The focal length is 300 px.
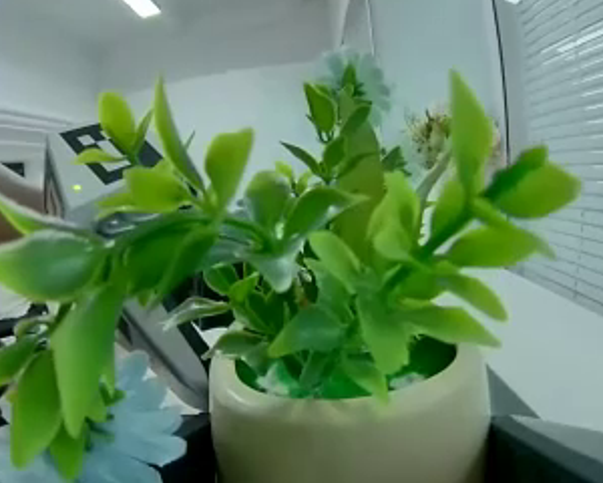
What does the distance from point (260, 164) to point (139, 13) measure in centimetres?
184.4

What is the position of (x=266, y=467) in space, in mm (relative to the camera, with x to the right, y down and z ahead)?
(-12, 65, 77)

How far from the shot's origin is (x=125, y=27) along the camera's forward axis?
267.8 cm

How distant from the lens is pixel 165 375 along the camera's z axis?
0.129 metres

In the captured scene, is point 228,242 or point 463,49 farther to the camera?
point 463,49

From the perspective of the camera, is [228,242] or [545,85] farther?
[545,85]

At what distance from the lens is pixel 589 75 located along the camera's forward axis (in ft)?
0.848

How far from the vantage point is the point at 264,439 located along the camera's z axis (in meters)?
0.077

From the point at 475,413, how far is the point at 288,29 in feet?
11.143

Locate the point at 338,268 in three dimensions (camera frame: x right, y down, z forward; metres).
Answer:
(0.010, 0.007, 0.081)

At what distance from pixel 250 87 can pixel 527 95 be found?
2867 millimetres

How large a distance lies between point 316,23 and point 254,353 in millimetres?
3399

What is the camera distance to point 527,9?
34.2cm

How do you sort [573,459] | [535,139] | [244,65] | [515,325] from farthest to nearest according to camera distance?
[244,65], [535,139], [515,325], [573,459]

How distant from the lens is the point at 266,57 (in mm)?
2767

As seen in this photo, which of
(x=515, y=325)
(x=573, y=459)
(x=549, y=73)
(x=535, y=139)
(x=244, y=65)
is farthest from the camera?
(x=244, y=65)

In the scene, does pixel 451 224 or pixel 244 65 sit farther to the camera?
pixel 244 65

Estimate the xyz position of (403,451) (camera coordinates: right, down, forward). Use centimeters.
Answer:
(2.6, 5.7, 6.8)

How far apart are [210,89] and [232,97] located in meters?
0.237

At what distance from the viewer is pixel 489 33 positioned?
0.449m

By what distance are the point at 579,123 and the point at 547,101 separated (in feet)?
0.256

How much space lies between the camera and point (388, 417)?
2.74 inches

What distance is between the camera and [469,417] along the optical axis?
0.072 metres
